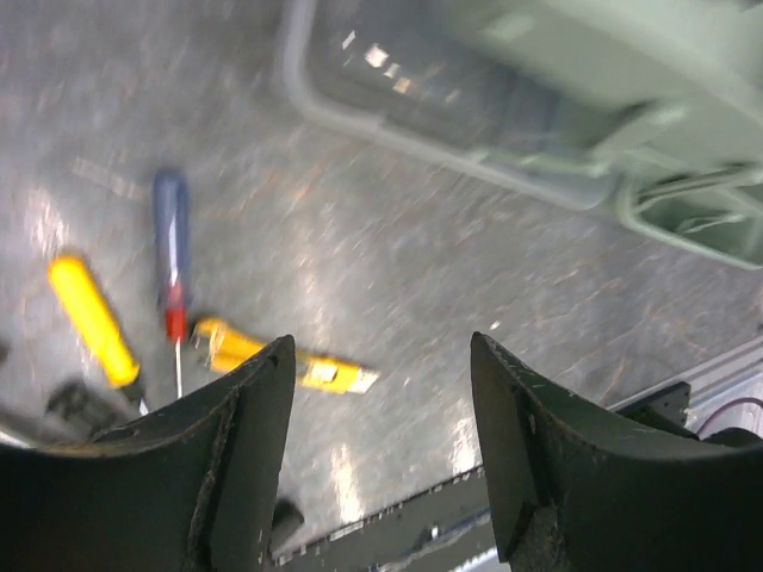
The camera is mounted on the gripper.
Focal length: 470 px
How far in front of the end effector tip, along its axis, is the yellow-handled screwdriver near (x=73, y=283)?
around 90 millimeters
Project the fingertip-to-blue-handled screwdriver near (x=171, y=187) vector onto the approach axis: how long is it?
around 141 millimeters
Is the yellow-handled screwdriver near (x=73, y=283) leftward or rightward of the gripper?
left
Left or right of the claw is the blue-handled screwdriver near (x=171, y=187)?
left
